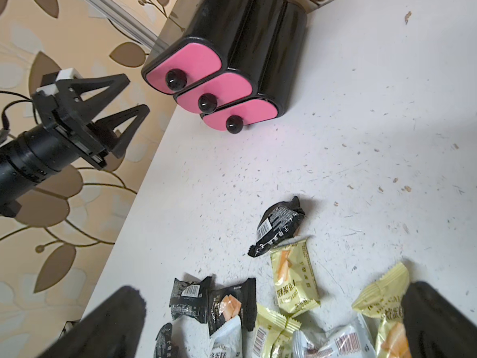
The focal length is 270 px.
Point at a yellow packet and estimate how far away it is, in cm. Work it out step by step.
Position in the image: (297, 296)
Edge pixels: (274, 282), (312, 274)
Apparent span = √((312 - 274)² + (282 - 274)²) = 39 px
Physical span ≈ 4.2 cm
Distance from the camera = focal length · physical span / apparent span = 270 · 4.2 / 39 = 29.1 cm
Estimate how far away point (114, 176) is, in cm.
76.2
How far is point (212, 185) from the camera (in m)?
0.496
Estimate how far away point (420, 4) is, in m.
0.350
